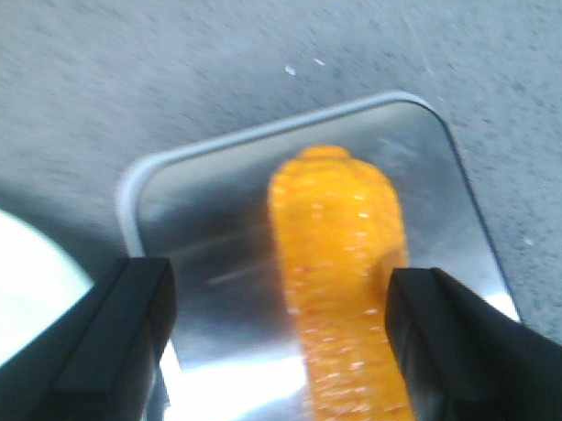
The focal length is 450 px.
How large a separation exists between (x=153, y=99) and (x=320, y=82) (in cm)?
8.3

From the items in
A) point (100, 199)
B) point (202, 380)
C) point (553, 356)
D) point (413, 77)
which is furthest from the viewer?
point (413, 77)

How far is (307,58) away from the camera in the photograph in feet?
0.744

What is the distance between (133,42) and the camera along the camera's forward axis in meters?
0.220

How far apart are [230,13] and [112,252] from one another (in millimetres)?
131

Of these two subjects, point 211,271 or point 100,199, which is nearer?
point 211,271

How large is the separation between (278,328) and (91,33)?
0.545 feet

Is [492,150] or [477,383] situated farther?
[492,150]

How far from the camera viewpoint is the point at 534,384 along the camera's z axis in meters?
0.068

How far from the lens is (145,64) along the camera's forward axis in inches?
8.62

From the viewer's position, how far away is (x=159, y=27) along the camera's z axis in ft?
0.727

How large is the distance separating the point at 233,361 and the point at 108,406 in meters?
0.109

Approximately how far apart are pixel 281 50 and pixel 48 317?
0.535 ft

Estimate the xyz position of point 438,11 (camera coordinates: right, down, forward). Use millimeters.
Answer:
(83, -106, 235)

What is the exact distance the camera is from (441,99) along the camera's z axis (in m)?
0.229

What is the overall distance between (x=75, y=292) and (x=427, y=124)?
6.51 inches

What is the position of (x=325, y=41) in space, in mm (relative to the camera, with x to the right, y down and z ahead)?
(23, -87, 229)

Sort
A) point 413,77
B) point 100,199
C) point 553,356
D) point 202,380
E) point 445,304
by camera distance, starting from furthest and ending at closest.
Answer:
point 413,77 → point 100,199 → point 202,380 → point 445,304 → point 553,356

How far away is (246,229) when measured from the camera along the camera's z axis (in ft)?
0.600

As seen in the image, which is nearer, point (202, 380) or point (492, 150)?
point (202, 380)

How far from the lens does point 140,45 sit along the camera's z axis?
220 mm

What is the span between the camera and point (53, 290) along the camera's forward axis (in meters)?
0.193

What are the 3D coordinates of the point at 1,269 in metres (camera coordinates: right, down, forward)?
(-0.117, 0.025, 0.191)
